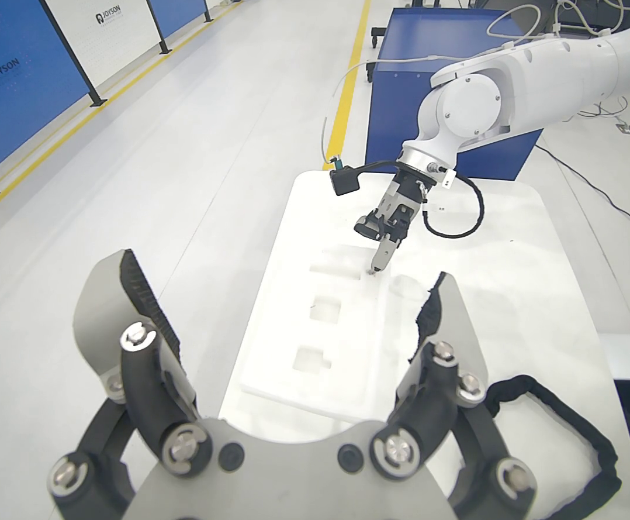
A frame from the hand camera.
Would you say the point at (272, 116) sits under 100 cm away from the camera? no
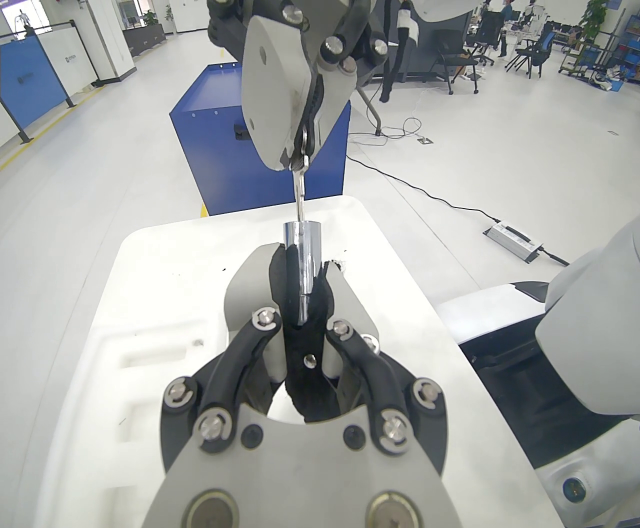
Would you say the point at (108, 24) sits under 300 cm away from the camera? no
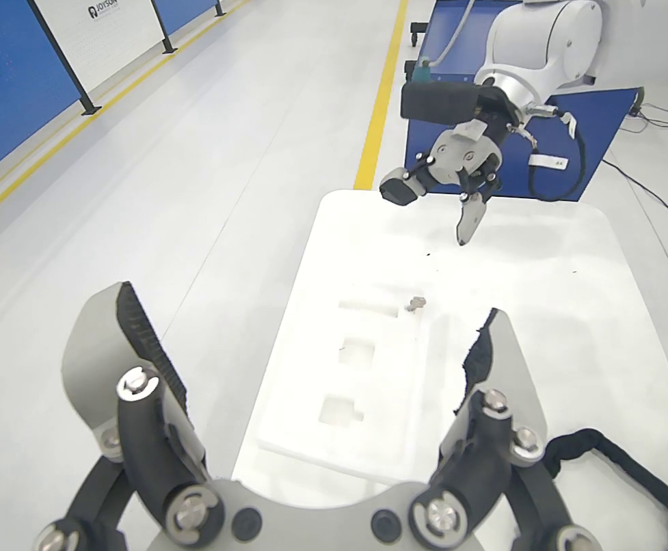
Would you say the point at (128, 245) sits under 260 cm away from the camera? yes
